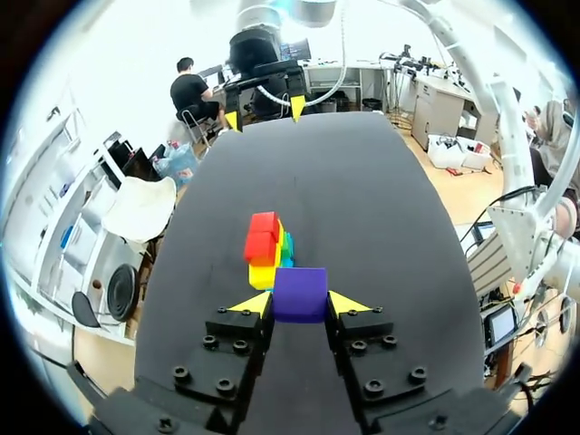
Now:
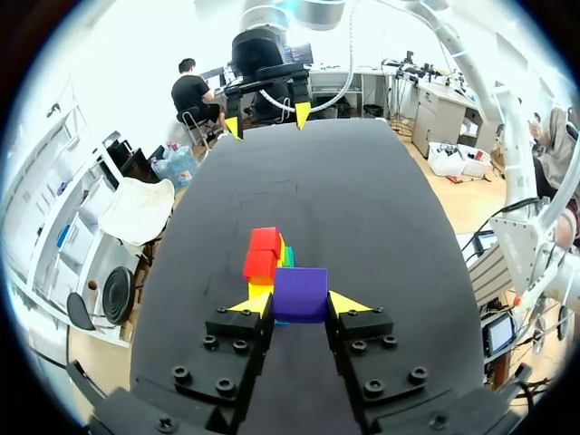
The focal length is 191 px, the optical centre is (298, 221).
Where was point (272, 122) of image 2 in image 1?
[271, 118]
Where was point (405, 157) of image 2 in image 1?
[403, 149]
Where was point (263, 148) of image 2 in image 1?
[262, 142]
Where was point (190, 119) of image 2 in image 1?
[190, 117]
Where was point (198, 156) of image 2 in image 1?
[198, 153]
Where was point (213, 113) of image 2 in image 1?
[212, 111]
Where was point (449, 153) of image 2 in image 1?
[448, 146]
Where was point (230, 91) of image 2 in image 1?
[229, 88]
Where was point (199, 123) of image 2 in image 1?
[199, 121]
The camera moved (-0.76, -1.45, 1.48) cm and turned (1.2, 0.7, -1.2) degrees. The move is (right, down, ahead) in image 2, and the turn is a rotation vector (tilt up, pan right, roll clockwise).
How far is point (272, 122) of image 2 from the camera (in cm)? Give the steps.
In image 1: (271, 118)
Lens distortion: too large to triangulate
Estimated depth ~ 177.5 cm
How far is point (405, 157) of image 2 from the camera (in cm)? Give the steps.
In image 1: (403, 149)
Lens distortion: too large to triangulate
Estimated depth ~ 47.0 cm
